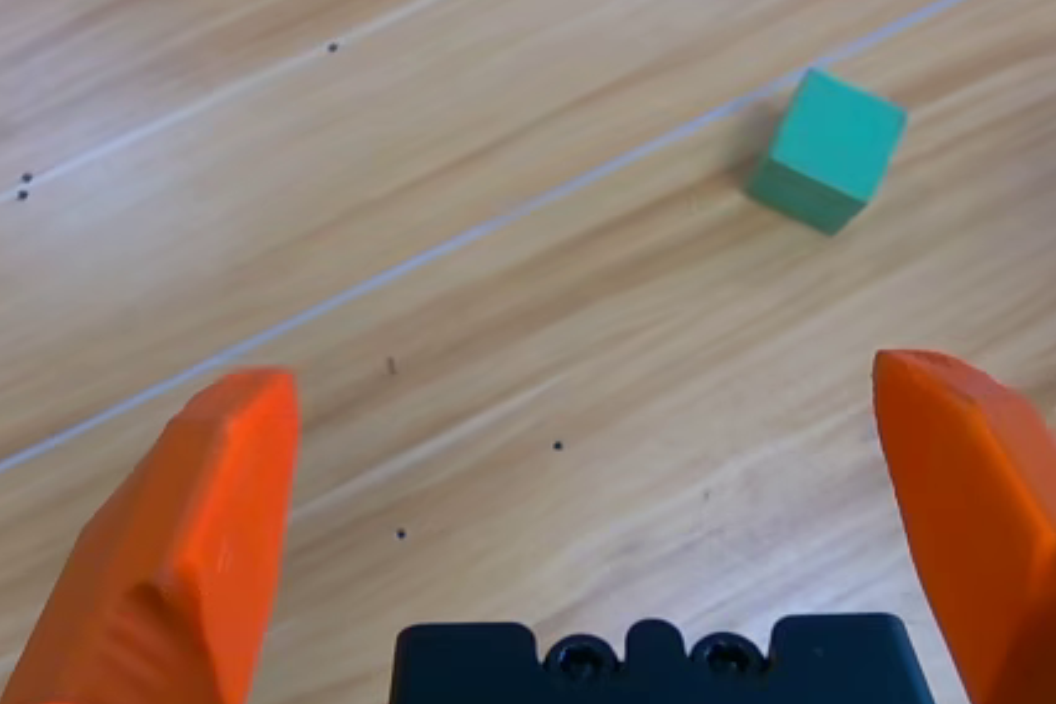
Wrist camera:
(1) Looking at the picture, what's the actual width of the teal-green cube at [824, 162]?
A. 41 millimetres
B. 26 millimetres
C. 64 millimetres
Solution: A.
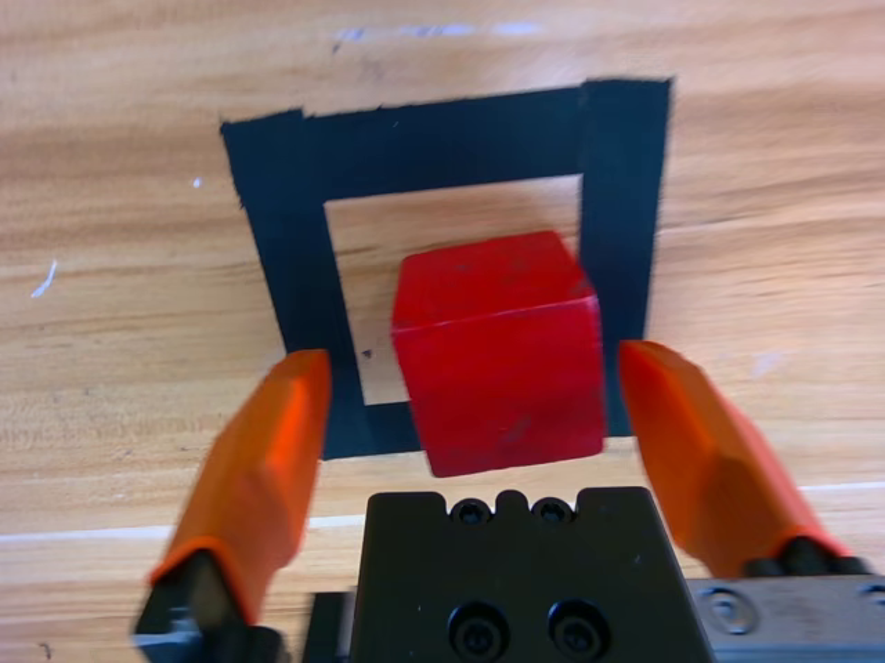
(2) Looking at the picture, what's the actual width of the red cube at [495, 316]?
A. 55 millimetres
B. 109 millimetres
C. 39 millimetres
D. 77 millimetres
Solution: C.
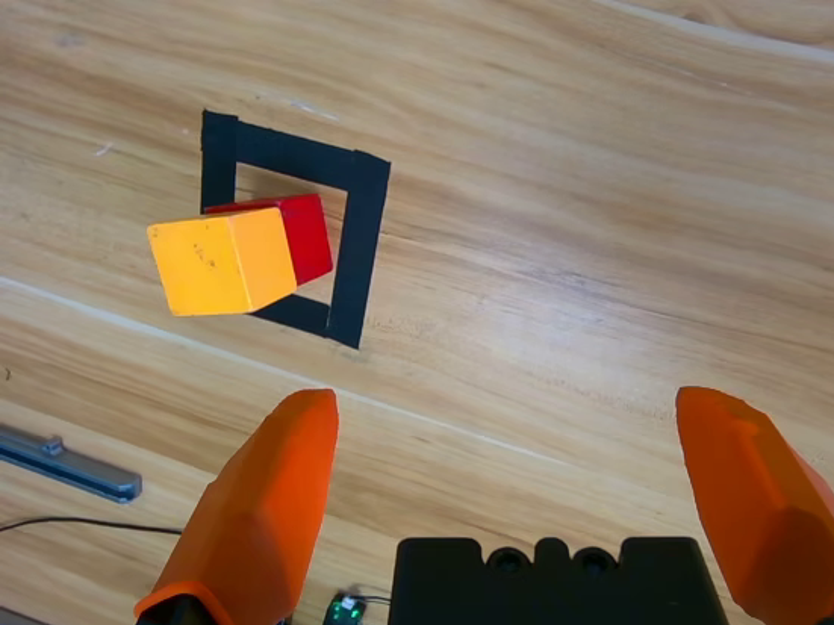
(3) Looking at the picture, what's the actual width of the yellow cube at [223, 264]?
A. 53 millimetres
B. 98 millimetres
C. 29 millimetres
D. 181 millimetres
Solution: A.
